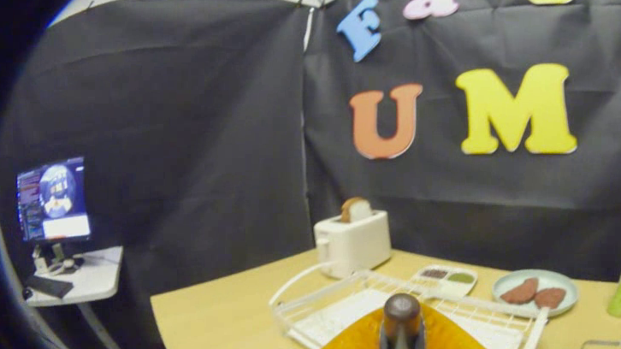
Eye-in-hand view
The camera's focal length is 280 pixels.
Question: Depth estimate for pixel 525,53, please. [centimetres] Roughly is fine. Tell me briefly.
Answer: The depth of pixel 525,53 is 57 cm.

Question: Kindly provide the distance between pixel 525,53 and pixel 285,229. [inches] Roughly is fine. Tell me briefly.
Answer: The segment joining pixel 525,53 and pixel 285,229 has a length of 47 in.

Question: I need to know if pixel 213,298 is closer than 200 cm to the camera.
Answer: yes

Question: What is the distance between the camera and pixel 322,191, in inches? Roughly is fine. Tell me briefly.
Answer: The camera is separated from pixel 322,191 by 49 in.

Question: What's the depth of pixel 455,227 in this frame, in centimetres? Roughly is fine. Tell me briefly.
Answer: In camera coordinates, pixel 455,227 has a depth of 80 cm.

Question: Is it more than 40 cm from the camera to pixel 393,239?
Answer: yes

